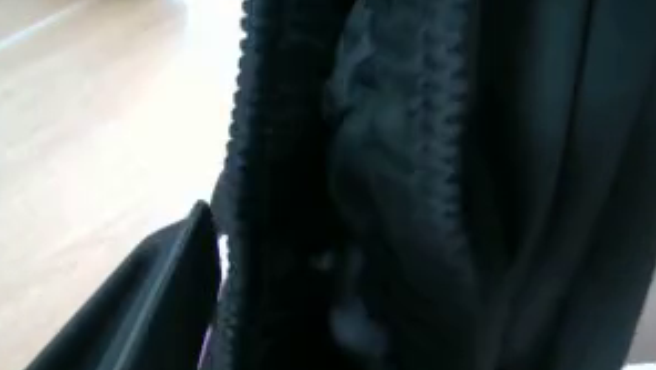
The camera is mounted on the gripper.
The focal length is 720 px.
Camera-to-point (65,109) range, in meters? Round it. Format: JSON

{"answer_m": 1.5}

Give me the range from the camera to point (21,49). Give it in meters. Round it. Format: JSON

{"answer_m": 1.6}

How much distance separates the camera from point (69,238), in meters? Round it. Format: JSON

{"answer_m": 1.4}

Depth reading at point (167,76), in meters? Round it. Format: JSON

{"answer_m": 1.6}

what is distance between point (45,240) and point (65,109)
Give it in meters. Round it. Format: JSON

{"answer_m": 0.3}

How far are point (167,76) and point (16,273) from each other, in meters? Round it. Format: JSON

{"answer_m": 0.5}

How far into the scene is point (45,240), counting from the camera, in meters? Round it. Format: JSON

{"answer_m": 1.4}

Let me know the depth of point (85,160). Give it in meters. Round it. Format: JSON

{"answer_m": 1.5}

